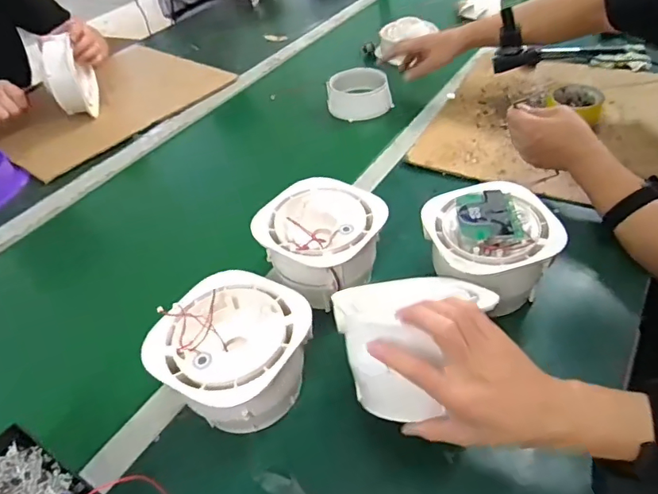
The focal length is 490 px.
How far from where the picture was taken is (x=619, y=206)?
1.978 feet

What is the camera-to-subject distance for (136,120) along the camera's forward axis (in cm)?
104.0

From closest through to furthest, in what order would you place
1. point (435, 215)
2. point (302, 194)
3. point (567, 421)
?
point (567, 421), point (435, 215), point (302, 194)

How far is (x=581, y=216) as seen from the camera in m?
0.644

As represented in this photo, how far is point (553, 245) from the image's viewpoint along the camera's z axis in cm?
50.2

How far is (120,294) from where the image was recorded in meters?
1.040

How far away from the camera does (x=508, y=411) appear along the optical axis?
353mm

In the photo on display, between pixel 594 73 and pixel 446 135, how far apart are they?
0.367 metres

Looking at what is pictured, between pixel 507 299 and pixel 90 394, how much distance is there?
781 mm

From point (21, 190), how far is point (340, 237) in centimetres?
62.3

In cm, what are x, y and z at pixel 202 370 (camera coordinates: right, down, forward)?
(-11.3, 11.2, 45.1)

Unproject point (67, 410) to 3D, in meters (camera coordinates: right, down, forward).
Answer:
(-0.466, 0.292, 0.908)

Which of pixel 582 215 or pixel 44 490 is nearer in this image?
pixel 44 490

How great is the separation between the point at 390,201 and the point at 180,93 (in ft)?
1.963

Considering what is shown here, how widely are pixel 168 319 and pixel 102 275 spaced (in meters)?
0.683

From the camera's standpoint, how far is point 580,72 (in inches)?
37.27

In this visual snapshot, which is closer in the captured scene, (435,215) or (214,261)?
(435,215)

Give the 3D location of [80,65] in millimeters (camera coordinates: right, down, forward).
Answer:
(-480, -352, 983)

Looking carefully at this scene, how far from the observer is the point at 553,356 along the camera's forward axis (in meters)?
0.528

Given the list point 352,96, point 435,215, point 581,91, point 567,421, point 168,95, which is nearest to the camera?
point 567,421

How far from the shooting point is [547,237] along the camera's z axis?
51.3cm

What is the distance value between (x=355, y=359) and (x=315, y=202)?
22.5 centimetres

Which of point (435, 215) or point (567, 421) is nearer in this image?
point (567, 421)
